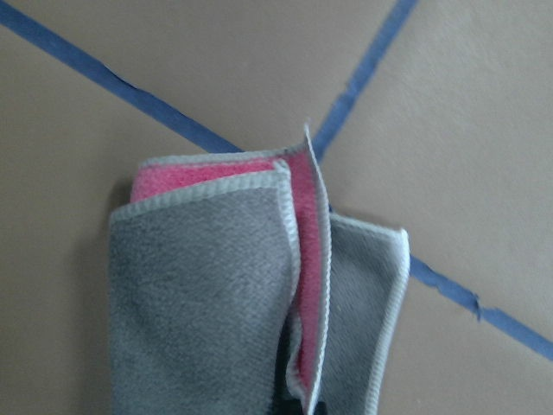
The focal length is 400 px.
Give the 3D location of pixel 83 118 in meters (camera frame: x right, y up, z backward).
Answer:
(-0.095, 0.045, -0.197)

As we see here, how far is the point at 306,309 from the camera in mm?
168

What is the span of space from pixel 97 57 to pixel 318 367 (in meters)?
0.18

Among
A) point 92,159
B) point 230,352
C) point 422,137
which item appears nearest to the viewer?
point 230,352

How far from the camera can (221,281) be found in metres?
0.16

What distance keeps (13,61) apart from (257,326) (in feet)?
0.56

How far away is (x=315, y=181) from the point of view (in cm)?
17.3

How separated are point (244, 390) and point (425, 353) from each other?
0.398 feet

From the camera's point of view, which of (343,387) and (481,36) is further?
(481,36)

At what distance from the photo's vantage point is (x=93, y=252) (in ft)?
0.66

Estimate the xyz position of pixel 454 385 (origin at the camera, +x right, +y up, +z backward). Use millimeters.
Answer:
(103, -102, -233)

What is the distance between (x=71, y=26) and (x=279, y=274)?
0.16 meters

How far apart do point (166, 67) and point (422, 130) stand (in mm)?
141

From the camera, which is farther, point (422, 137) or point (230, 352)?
point (422, 137)

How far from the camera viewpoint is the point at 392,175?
221 mm

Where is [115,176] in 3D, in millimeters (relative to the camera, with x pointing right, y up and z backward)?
(-81, 17, -200)

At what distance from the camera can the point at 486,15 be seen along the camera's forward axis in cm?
22.4

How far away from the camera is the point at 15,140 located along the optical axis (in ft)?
0.63

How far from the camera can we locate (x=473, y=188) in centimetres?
22.8

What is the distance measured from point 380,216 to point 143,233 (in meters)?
0.13

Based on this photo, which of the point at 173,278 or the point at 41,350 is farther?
the point at 41,350

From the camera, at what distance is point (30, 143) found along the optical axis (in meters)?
0.19

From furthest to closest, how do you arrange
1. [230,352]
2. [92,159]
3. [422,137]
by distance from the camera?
[422,137], [92,159], [230,352]
